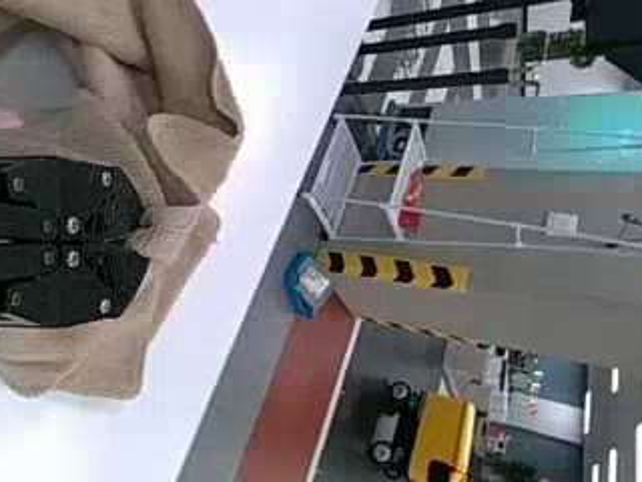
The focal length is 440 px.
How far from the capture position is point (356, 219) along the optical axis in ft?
8.07

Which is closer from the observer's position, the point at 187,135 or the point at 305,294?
the point at 187,135

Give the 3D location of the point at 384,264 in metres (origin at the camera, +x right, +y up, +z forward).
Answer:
(0.323, -0.120, 2.296)

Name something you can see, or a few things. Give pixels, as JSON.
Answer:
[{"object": "towel", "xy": [185, 159]}]

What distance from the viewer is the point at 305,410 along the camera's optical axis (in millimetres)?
2498

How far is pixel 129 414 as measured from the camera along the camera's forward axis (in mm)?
381

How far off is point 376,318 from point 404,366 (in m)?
1.79

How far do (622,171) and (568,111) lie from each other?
0.53 metres

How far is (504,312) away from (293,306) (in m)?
1.05

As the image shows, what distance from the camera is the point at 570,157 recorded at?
2.26 metres

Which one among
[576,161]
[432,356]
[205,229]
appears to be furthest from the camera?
[432,356]

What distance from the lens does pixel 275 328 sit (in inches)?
83.32

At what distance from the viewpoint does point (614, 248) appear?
192.5 centimetres

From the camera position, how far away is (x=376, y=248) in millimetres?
2345

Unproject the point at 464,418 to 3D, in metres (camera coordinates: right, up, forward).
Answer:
(1.163, -1.452, 3.626)

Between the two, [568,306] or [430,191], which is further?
[430,191]

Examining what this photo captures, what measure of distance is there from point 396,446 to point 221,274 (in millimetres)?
3844

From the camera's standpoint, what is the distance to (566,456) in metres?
11.81
